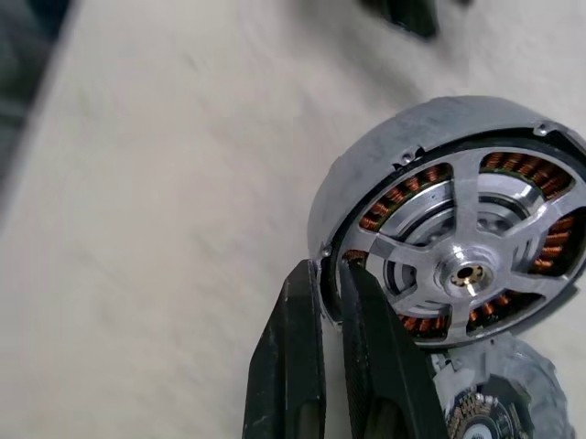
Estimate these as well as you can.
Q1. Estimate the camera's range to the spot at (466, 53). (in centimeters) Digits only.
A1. 19.3

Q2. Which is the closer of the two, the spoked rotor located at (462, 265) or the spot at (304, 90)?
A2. spoked rotor located at (462, 265)

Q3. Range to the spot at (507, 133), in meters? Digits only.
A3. 0.083

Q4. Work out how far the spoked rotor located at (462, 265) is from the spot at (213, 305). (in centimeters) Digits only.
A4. 9.5

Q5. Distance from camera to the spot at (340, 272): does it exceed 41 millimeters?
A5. Yep.

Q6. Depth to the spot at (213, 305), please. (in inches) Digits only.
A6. 5.8

